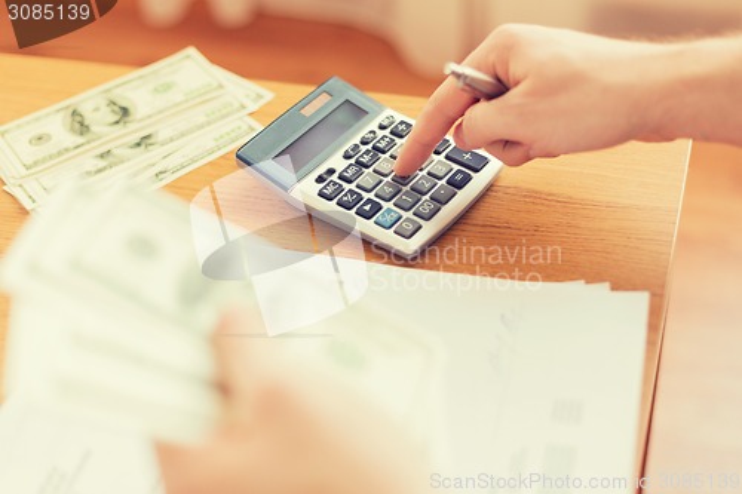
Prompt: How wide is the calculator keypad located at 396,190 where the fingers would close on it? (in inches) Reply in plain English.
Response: That'd be about 3.2 inches.

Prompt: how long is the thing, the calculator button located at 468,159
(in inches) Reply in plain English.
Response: Somewhere around 1.2 inches.

